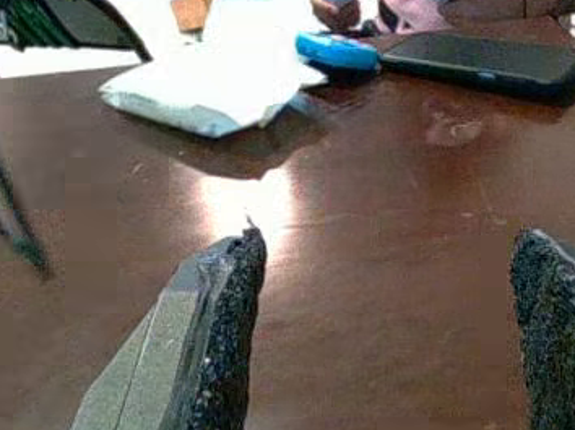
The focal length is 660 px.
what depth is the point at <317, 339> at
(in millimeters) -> 300 mm
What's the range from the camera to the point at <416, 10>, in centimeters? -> 89 cm
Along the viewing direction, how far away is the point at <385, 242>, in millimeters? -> 355 mm
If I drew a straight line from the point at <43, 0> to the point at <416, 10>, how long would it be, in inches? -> 22 in
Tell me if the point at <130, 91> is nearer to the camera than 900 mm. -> Yep
